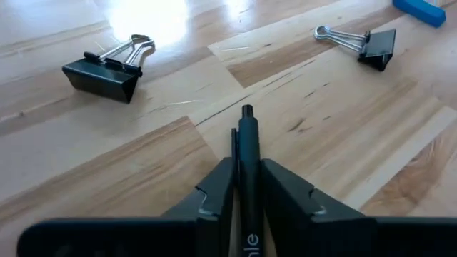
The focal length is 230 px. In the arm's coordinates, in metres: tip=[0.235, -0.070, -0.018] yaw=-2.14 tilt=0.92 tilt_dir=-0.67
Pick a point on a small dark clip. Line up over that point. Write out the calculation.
Small dark clip: pixel (105, 77)
Going straight down, the gripper lands at: (251, 170)
Offset right in the image ~ -0.076 m
Offset up in the image ~ 0.044 m
Image right, in the arm's axes = (cos(yaw), sin(yaw)) = (cos(-2.14), sin(-2.14)) = (-0.539, -0.842)
Image up, in the arm's axes = (-sin(yaw), cos(yaw)) = (0.842, -0.539)
Move = offset right * image right + offset up * image up = -0.076 * (-0.539, -0.842) + 0.044 * (0.842, -0.539) = (0.078, 0.040) m
Target = tip + move = (0.235, -0.070) + (0.078, 0.040) = (0.313, -0.030) m
Distance to move = sqrt(0.078**2 + 0.040**2) = 0.088 m
Lined up to begin with (within 0.02 m)? 0.088 >= 0.02, so no
